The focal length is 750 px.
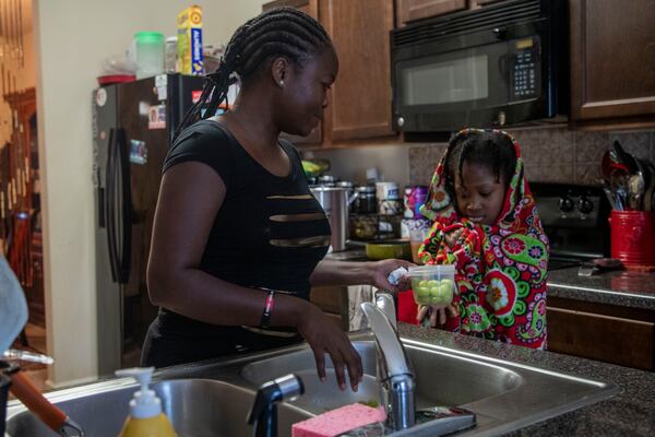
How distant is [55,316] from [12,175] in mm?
2014

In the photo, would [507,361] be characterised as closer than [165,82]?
Yes

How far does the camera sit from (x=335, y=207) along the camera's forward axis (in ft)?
11.1

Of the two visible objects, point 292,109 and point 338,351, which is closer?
point 338,351

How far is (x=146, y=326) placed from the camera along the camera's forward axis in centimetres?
364

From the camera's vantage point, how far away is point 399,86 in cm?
311

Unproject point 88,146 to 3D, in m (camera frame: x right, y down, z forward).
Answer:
(-1.28, -0.39, 4.04)

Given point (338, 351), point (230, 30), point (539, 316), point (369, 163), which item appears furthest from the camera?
point (230, 30)

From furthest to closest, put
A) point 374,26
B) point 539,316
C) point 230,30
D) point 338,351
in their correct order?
1. point 230,30
2. point 374,26
3. point 539,316
4. point 338,351

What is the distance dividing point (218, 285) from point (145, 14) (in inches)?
137

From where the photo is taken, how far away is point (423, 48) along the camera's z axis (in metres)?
2.95

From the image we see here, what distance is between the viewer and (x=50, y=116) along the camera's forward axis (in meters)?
3.94

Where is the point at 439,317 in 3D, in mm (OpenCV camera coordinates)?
(269, 238, 1808)

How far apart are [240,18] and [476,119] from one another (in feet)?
7.13

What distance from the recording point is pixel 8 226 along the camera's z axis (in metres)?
6.07

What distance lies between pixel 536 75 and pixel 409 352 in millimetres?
1474

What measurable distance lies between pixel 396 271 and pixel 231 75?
0.49 metres

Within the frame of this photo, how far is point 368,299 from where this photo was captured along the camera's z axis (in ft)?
9.39

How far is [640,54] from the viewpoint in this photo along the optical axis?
90.3 inches

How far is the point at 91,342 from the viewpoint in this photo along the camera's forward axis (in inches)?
161

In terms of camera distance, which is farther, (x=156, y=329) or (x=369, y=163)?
(x=369, y=163)

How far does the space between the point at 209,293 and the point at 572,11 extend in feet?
6.10

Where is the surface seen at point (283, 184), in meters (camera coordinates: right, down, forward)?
(-0.08, -0.06, 1.33)
